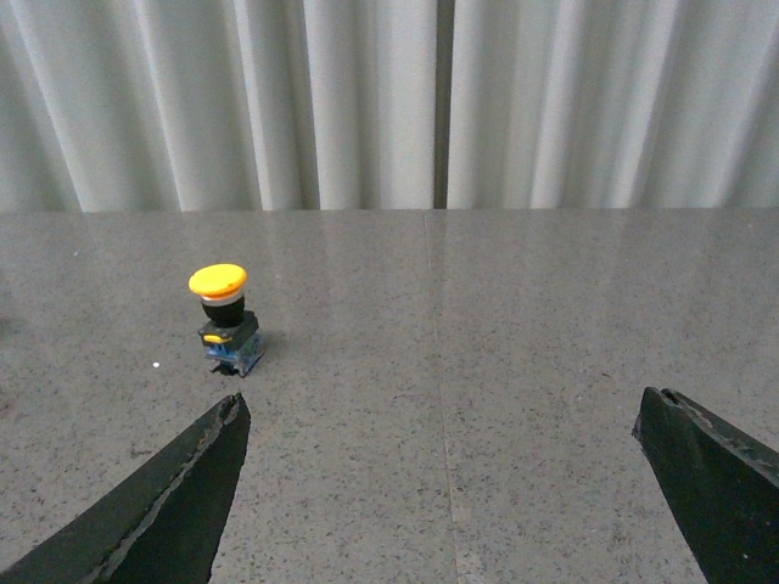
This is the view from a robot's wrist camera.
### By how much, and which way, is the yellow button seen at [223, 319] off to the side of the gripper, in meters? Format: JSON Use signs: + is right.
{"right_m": -0.124}

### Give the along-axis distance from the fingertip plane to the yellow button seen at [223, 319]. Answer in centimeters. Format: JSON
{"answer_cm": 20.6}

